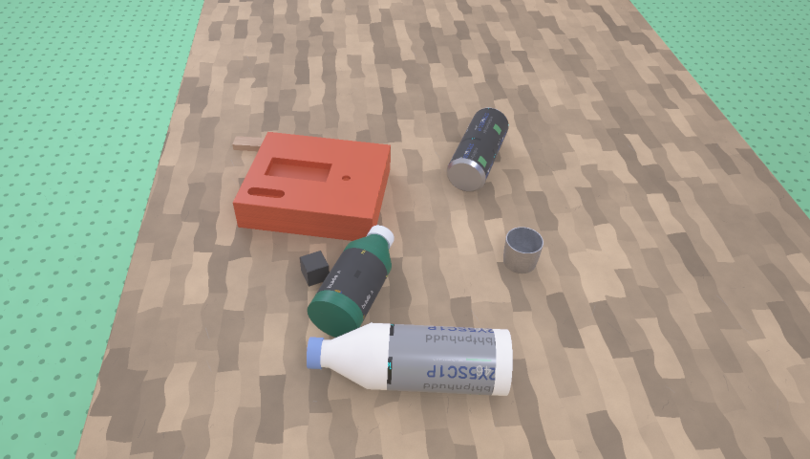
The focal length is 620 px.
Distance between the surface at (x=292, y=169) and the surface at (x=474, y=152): 23 centimeters
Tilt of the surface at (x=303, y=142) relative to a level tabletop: 0 deg
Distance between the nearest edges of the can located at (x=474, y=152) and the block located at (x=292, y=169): 8 centimeters
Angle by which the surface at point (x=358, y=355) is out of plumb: 48 deg
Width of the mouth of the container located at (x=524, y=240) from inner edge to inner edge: 4 centimeters
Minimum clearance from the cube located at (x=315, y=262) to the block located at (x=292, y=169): 4 centimeters
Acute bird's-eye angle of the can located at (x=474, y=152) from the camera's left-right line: 69 deg
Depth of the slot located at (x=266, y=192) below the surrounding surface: 1 centimeter
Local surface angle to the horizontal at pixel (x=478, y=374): 56 deg
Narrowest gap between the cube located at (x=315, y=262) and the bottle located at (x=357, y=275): 1 centimeter
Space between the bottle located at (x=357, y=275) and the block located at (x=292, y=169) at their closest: 1 centimeter
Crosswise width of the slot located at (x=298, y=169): 4 centimeters
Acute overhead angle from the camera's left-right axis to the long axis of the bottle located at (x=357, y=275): 69 deg
